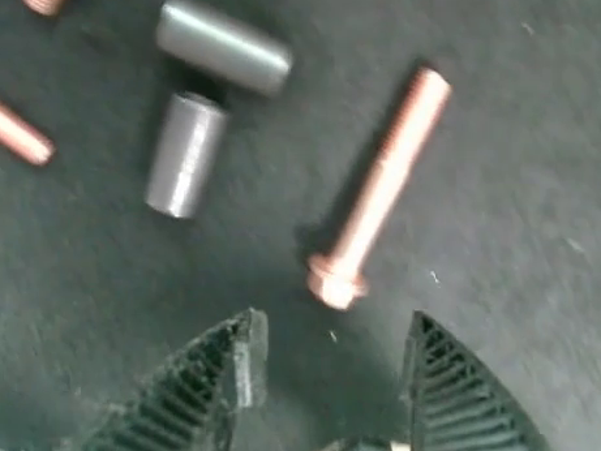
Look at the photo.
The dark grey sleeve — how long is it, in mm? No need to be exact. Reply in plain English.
Approximately 36 millimeters.
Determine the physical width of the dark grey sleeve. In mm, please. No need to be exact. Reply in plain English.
Close to 17 millimeters.
